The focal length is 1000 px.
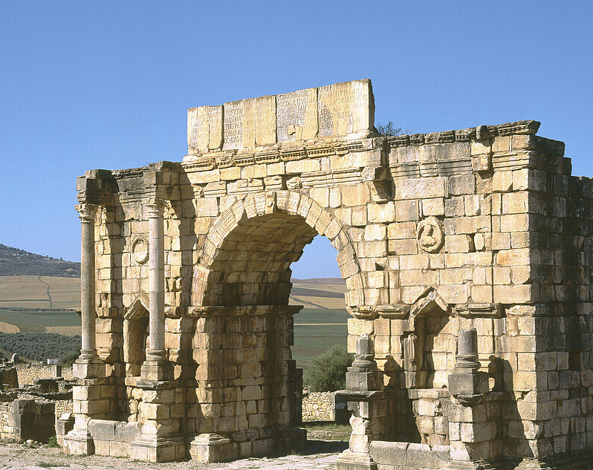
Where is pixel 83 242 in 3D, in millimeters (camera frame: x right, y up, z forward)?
(-3764, -131, 17744)

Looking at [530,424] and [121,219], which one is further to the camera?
[121,219]

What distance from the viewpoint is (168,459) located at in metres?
16.1

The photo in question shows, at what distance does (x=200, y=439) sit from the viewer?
53.2ft

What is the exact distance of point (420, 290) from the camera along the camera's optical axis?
45.9 feet

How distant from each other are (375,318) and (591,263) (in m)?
3.17

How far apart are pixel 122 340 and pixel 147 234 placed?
6.54 ft

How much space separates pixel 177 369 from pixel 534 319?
628 centimetres

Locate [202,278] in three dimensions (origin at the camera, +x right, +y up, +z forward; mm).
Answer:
(-1540, -706, 16428)

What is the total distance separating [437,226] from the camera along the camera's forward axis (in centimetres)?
1387

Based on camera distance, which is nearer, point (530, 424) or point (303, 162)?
point (530, 424)

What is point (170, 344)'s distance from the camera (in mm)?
16657

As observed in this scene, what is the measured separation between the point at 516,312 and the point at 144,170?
720cm

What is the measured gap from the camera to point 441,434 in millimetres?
13989

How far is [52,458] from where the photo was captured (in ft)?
54.5

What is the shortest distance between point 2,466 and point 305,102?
7.27 m

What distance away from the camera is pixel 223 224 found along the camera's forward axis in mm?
16213

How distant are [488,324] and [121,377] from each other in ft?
24.2

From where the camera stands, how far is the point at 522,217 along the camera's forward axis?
42.7 ft

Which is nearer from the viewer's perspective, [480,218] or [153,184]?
[480,218]

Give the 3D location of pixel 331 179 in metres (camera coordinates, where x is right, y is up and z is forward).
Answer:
(0.53, 0.84, 15.06)
